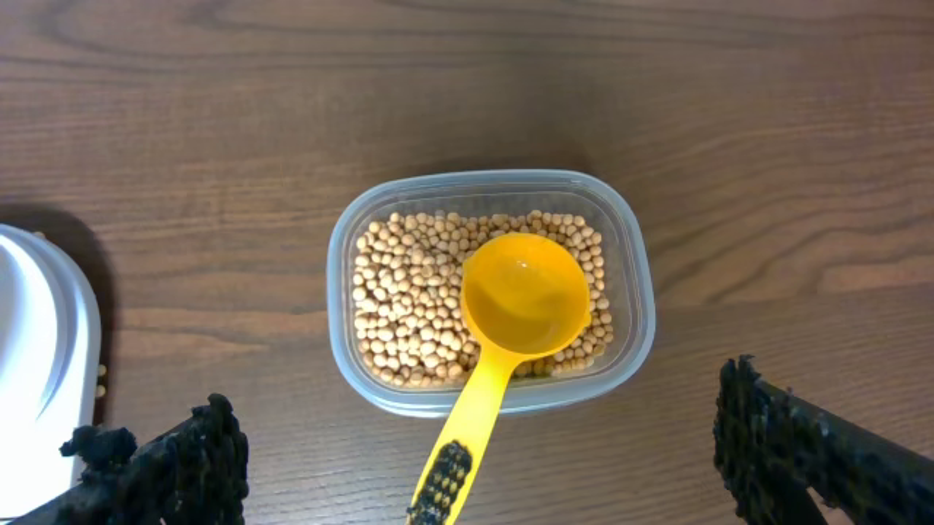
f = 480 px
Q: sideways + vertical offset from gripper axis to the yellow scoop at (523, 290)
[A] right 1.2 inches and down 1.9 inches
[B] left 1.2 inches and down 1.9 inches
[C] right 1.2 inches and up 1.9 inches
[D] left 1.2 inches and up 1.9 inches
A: A
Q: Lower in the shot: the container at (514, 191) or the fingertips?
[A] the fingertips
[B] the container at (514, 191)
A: A
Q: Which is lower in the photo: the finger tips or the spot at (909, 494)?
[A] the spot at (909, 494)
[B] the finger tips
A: A
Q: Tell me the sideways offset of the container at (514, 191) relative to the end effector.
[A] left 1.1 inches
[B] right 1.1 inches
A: B
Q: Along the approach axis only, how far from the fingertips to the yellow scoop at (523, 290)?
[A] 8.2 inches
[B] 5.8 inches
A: B
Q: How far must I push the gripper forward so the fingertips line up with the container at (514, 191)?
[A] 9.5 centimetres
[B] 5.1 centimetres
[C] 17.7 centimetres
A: C
